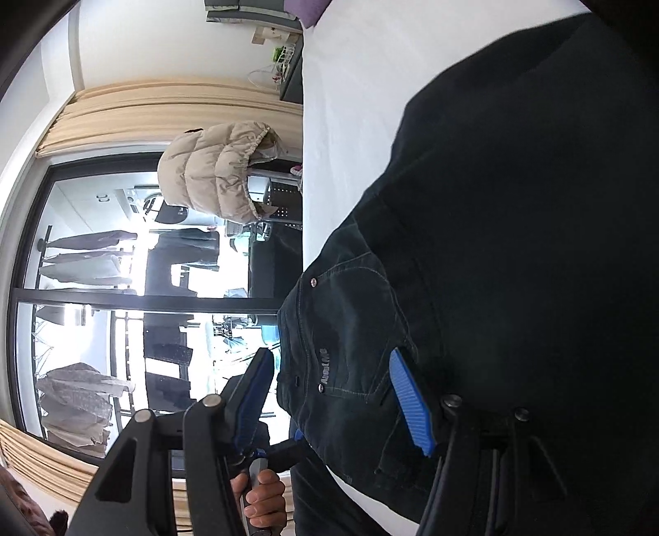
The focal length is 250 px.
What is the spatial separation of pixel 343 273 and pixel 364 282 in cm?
2.7

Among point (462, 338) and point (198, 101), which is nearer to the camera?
point (462, 338)

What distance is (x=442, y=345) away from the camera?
0.372ft

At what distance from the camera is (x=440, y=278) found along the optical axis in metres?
0.114

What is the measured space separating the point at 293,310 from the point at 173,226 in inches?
87.61

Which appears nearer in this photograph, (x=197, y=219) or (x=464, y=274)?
(x=464, y=274)

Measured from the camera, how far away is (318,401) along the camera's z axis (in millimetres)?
220

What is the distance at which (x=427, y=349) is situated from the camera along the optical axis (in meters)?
0.119

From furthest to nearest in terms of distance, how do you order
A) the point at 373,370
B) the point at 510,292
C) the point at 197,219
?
the point at 197,219 → the point at 373,370 → the point at 510,292

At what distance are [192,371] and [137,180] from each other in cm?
164.9

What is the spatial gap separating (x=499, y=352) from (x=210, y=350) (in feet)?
7.707

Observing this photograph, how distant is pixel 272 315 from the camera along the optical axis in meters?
1.241

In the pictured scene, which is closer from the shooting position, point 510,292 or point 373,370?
point 510,292

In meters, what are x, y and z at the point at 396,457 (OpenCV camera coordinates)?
(0.037, 0.094, 0.112)

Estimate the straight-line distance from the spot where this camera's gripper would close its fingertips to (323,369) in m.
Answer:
0.105

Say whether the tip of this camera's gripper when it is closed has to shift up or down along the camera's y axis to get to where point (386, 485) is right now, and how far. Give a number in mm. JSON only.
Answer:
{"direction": "down", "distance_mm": 77}

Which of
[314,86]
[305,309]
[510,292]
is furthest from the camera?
[314,86]

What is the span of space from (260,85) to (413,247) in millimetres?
1837

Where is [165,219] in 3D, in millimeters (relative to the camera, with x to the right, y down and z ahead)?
(-1414, -573, 1825)

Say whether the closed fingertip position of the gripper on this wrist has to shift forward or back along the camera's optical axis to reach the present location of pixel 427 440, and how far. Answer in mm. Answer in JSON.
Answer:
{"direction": "back", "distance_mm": 62}

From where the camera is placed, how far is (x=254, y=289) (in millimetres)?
1272

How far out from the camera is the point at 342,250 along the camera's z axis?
210 millimetres

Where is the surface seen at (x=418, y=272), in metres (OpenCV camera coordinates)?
(0.046, -0.007, 0.124)

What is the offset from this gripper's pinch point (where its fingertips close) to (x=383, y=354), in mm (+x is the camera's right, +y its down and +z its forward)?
(35, 8, 29)

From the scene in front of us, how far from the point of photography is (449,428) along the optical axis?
0.068m

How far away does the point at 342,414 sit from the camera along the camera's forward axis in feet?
0.579

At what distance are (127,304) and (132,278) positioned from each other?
1058 millimetres
